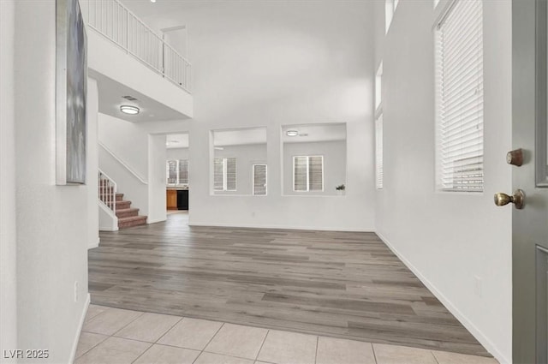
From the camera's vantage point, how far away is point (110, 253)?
12.5ft

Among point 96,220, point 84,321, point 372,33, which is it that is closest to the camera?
point 84,321

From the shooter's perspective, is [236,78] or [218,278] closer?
[218,278]

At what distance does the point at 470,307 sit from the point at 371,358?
0.79 meters

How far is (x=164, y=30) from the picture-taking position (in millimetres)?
6617

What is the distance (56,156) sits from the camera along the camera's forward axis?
3.73 feet

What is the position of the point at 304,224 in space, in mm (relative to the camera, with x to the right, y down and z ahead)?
(660, 930, 5742)

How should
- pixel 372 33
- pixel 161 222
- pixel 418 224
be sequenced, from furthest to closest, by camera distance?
pixel 161 222 > pixel 372 33 > pixel 418 224

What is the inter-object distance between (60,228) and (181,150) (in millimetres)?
11345

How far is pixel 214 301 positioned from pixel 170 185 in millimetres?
10961

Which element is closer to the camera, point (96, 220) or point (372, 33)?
point (96, 220)

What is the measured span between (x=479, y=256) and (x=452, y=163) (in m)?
0.78

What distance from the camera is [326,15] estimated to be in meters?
5.66

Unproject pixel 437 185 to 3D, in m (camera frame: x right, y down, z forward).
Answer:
(1.41, 0.03, 2.28)

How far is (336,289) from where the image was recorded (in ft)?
7.97

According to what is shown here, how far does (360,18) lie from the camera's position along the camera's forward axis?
548cm

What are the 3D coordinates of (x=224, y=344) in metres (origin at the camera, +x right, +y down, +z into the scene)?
(-0.30, 1.00, 1.62)

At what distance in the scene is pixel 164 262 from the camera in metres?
3.34

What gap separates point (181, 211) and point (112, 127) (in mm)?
4266

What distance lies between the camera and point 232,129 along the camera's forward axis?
6.21 meters

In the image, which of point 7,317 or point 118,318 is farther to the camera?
point 118,318

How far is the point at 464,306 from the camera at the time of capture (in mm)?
1802

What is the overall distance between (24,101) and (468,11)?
8.54 ft
